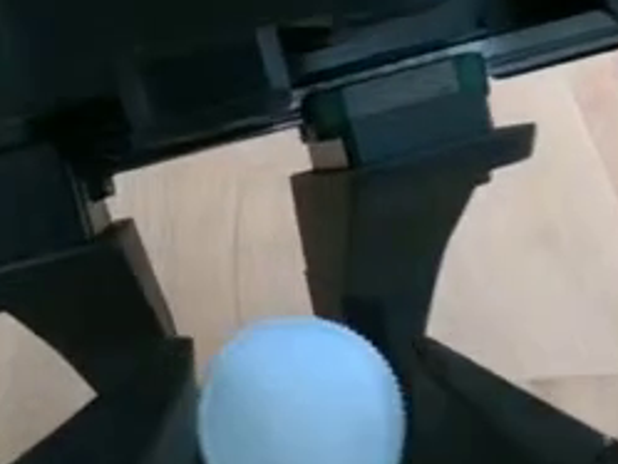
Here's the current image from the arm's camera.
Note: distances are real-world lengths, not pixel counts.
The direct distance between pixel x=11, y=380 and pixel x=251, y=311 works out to 2.6 in.
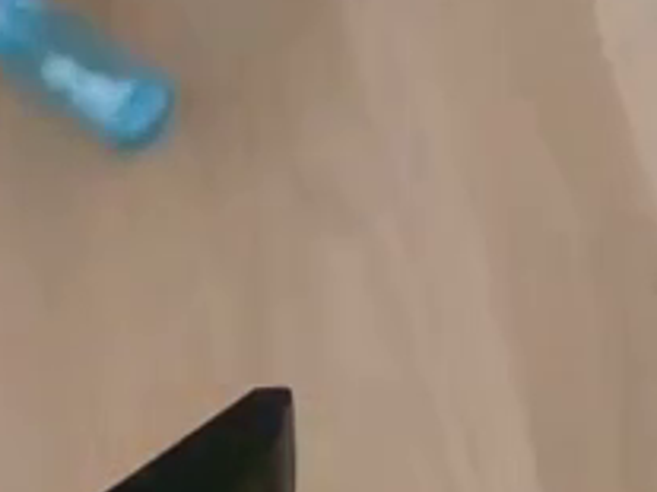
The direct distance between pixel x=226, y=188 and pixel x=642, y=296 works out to 4.5 in.
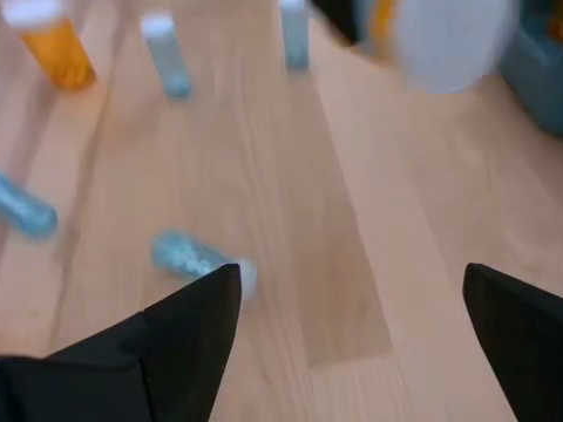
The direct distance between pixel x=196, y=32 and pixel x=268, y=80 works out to 4.8 in.
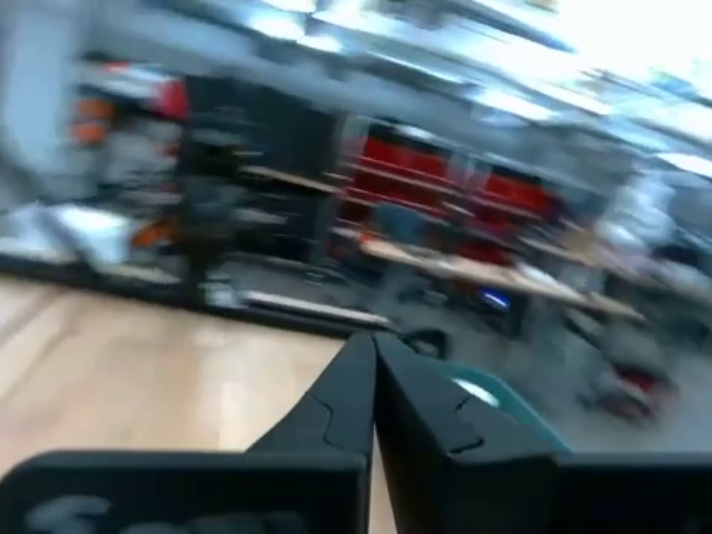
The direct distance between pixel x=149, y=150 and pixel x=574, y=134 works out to 137.1 in.
